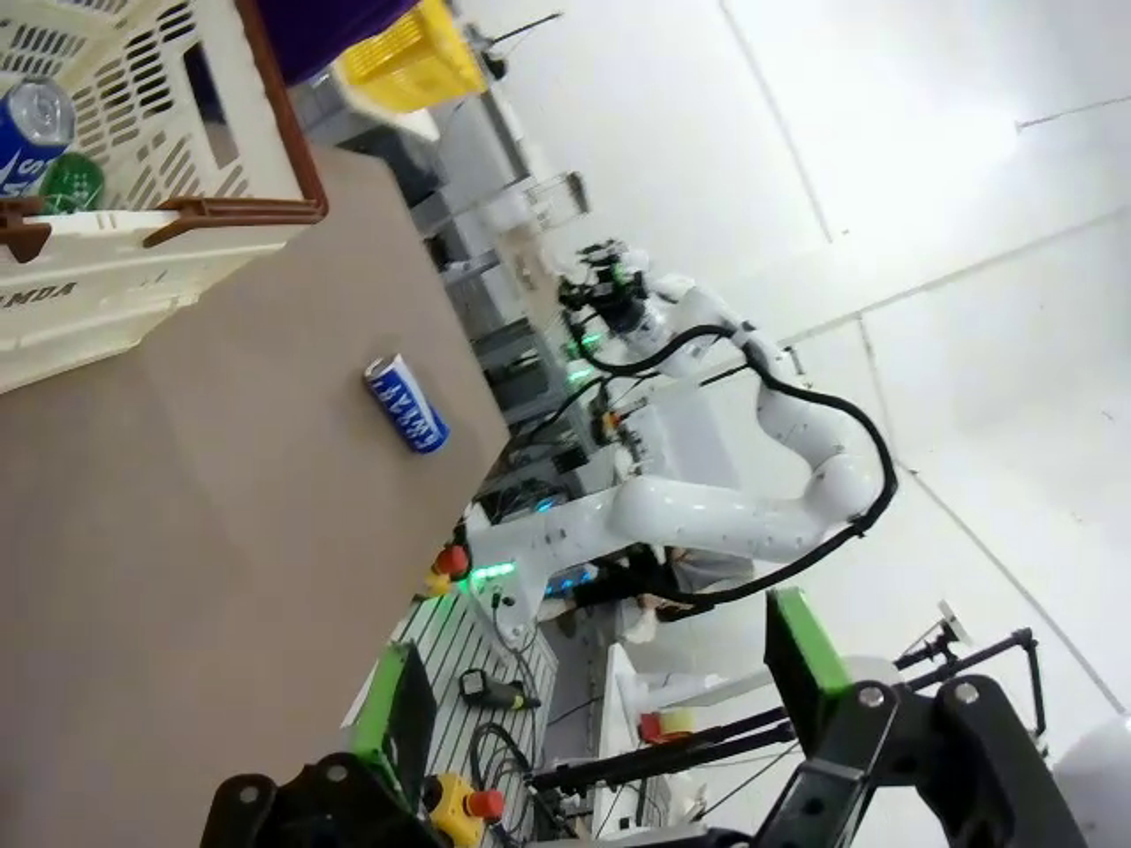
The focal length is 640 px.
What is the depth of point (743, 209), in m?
4.131
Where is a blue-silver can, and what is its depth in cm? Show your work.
Location: (391, 380)
Edge pixels: (376, 360), (436, 450)
Size in pixels = √((436 - 376)² + (450 - 360)²) = 108 px
True size ≈ 14.1 cm
Distance from the camera = focal length · true size / size in pixels = 640 · 14.1 / 108 = 83.6 cm
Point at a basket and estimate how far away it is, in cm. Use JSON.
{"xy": [414, 66], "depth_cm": 104.0}
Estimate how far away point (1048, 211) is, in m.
3.529
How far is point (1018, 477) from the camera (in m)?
3.441
